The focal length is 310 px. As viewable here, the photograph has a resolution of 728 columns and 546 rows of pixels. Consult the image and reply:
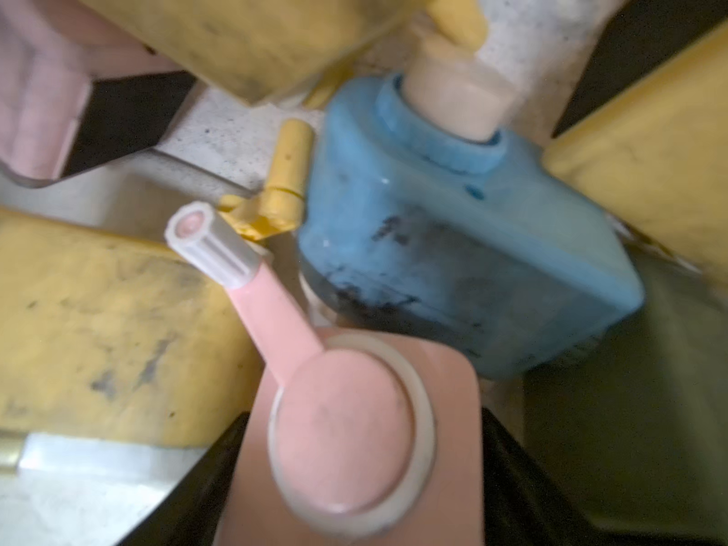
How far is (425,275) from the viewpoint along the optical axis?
0.07m

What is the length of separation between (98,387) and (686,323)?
0.15 meters

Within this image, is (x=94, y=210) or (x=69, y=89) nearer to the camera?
(x=69, y=89)

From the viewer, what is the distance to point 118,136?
101 millimetres

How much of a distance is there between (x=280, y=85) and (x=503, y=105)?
5.1 centimetres

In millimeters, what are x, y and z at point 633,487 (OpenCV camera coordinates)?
(65, 48, 78)

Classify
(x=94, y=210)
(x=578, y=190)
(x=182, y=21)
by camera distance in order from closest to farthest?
(x=182, y=21)
(x=578, y=190)
(x=94, y=210)

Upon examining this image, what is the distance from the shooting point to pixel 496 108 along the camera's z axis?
0.07 meters

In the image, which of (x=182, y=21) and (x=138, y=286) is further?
(x=138, y=286)

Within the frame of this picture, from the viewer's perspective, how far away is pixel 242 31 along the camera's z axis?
5.9 centimetres

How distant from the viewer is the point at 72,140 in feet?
0.28

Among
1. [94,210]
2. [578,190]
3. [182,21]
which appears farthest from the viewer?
[94,210]

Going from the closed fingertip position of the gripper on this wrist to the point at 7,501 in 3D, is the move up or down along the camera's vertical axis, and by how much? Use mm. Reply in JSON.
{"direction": "down", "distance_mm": 31}

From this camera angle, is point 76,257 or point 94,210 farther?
point 94,210

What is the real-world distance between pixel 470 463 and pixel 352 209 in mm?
59

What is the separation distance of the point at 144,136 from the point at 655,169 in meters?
0.16

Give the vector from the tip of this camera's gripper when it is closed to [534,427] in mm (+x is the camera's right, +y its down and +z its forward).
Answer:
(64, 5, 18)

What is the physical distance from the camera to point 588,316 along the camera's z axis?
7.3 cm

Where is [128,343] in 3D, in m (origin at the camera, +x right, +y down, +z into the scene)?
(-0.064, 0.018, 0.082)

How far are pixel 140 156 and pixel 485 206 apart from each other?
0.14m

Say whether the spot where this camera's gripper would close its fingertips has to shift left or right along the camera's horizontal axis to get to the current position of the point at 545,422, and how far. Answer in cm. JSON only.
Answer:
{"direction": "right", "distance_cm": 6.5}

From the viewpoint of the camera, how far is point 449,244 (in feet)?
0.22

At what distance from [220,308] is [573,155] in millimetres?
101

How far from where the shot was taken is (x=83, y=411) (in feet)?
0.25

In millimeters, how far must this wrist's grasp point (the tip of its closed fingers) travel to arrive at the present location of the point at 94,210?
136

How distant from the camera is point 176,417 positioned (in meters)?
0.08

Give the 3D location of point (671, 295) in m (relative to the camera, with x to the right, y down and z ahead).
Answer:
(0.083, 0.006, 0.085)
